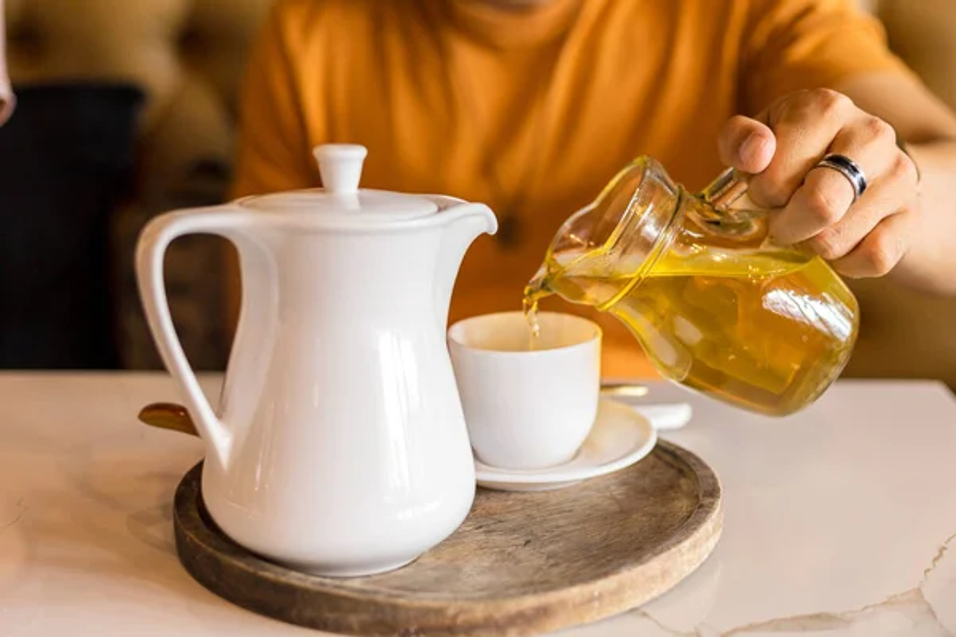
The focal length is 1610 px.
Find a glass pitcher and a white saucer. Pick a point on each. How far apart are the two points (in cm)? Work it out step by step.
Glass pitcher: pixel (705, 289), depth ≈ 80.8 cm
White saucer: pixel (590, 459), depth ≈ 83.3 cm
Offset in the image plane ≈ 10.4 cm
Depth offset = 83.3 − 80.8 = 2.5 cm
Distance = √(offset in the image plane² + depth offset²) = √(10.4² + 2.5²) = 10.7 cm
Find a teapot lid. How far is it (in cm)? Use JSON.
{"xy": [344, 193], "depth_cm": 72.5}
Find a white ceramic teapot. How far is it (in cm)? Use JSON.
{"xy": [332, 371], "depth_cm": 70.1}
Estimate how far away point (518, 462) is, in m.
0.819
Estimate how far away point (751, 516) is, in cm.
81.7
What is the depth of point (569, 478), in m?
0.808
